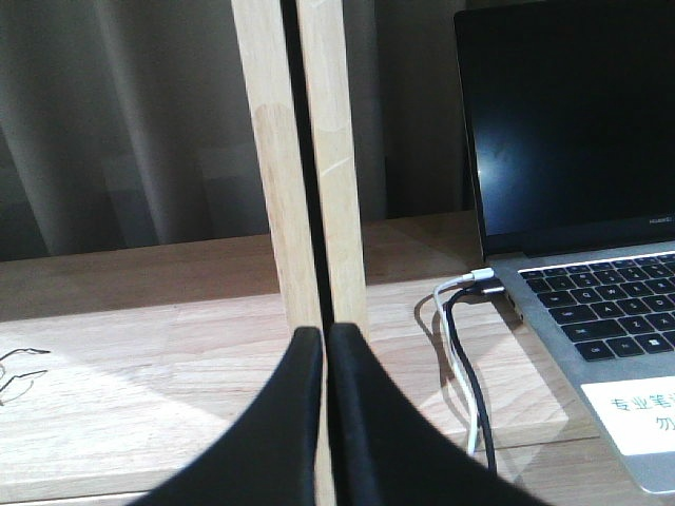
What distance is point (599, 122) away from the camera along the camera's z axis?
44.9 centimetres

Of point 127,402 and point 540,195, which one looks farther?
point 540,195

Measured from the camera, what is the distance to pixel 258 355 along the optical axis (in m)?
0.38

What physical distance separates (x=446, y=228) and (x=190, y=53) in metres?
0.33

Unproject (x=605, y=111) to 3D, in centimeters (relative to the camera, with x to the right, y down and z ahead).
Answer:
(23.9, -10.3, 44.9)

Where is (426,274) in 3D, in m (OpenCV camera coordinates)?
(0.089, 0.038, 0.460)

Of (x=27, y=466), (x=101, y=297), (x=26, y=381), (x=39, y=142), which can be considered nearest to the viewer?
(x=27, y=466)

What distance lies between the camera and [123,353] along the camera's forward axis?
1.321 feet

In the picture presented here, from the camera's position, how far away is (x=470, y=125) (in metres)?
0.45

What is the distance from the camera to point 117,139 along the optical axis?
603 millimetres

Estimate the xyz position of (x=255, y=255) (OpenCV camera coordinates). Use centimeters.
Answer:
(-7.1, 2.5, 53.2)

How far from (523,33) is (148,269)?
414 mm

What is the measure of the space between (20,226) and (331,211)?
56.4 centimetres

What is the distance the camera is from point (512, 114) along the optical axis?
0.45 m

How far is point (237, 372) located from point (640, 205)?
362 millimetres

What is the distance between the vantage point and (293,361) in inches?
3.76

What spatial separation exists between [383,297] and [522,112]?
0.653 feet

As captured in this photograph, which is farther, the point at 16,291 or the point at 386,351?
the point at 16,291

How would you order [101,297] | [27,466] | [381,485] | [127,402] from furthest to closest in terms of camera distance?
[101,297] → [127,402] → [27,466] → [381,485]

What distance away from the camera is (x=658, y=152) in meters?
0.45

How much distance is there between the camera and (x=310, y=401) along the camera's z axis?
81mm

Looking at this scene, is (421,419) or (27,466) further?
(27,466)

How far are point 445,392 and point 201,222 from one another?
40.4cm
